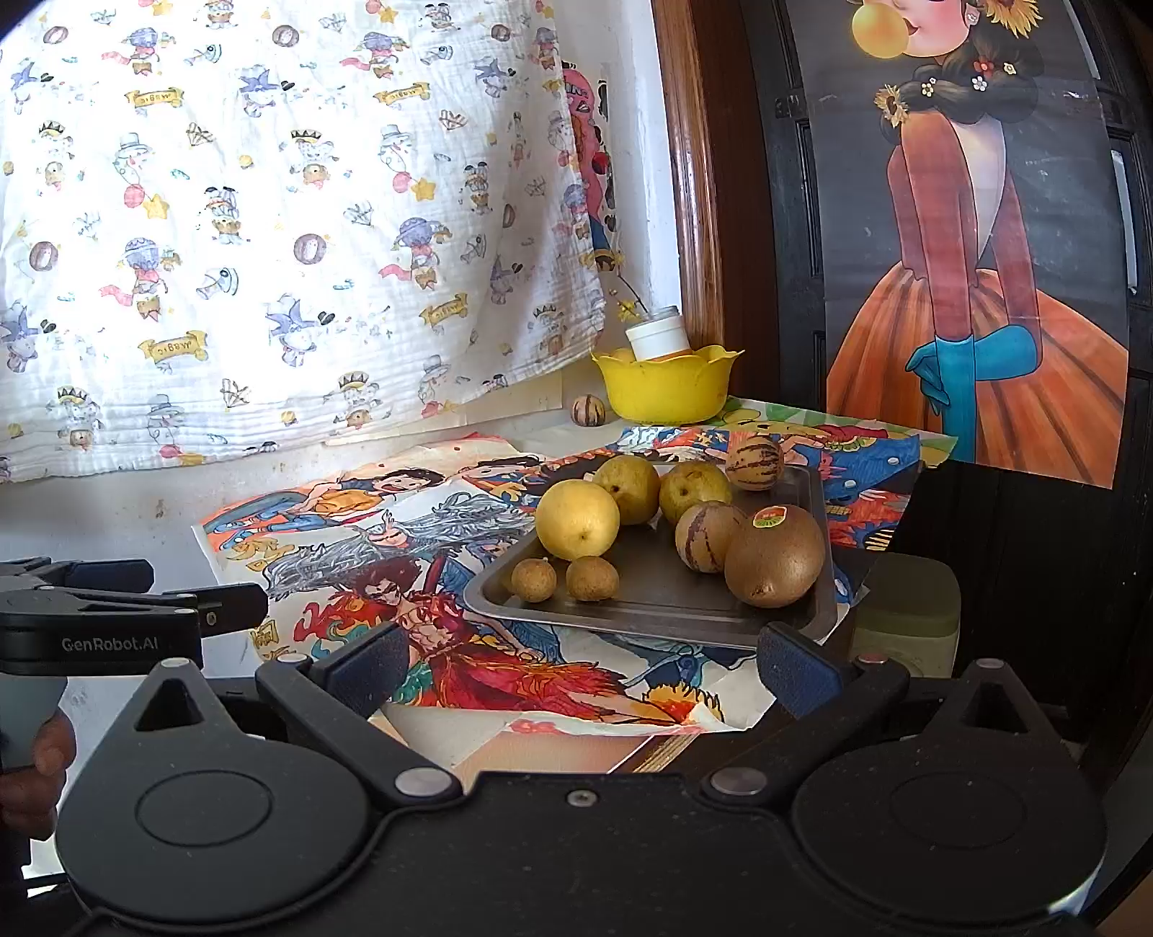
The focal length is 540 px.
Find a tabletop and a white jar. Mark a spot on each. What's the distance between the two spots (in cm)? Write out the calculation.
Tabletop: pixel (447, 743), depth ~ 20.1 cm
White jar: pixel (658, 334), depth ~ 70.3 cm
Difference in the image plane ~ 35.9 cm
Depth difference = 70.3 - 20.1 = 50.2 cm
Straight-line distance = sqrt(difference in the image plane**2 + depth difference**2) = sqrt(35.9**2 + 50.2**2) = 61.7 cm
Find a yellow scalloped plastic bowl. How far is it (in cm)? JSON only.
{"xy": [667, 393], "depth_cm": 69.9}
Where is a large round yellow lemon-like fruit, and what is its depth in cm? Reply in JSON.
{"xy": [577, 520], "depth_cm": 33.9}
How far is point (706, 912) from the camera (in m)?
0.037
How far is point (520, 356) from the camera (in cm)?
70.3
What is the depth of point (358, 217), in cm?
48.0
